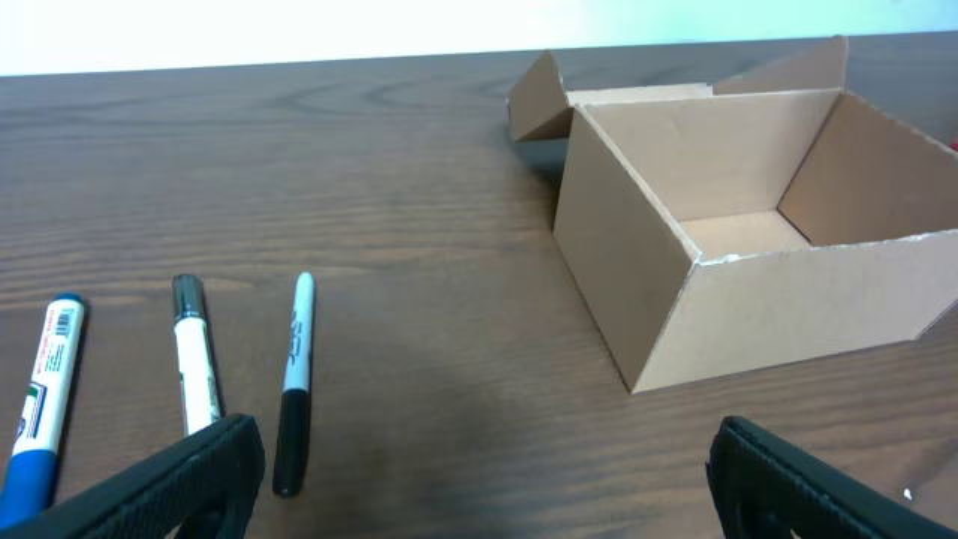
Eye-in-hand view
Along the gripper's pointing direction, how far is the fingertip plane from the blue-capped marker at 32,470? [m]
0.08 m.
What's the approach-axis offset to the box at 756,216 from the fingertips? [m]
0.29 m.
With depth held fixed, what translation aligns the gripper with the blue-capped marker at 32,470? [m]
Left: 0.19 m, down: 0.10 m.
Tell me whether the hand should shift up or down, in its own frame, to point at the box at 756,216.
Down.
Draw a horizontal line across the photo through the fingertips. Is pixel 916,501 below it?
Yes.
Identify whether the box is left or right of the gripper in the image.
Right.
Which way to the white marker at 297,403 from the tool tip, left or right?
Left.
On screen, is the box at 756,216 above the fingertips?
Yes.
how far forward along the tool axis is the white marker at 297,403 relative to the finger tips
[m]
0.11 m.
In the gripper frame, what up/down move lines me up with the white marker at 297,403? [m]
Down: 0.09 m.
